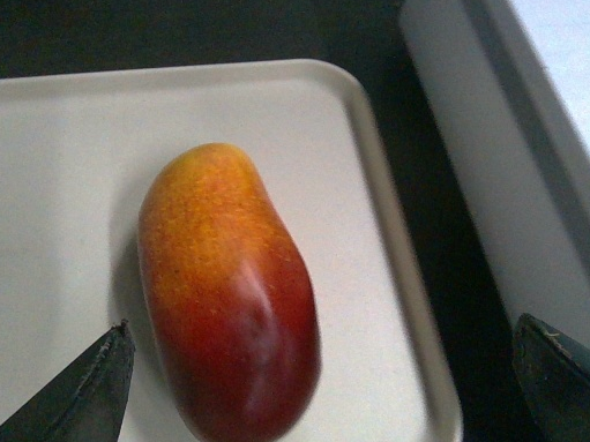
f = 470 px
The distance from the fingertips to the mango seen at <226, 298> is 5.9 cm.
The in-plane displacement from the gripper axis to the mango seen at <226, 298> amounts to 2.5 cm to the left and 2.4 cm down.
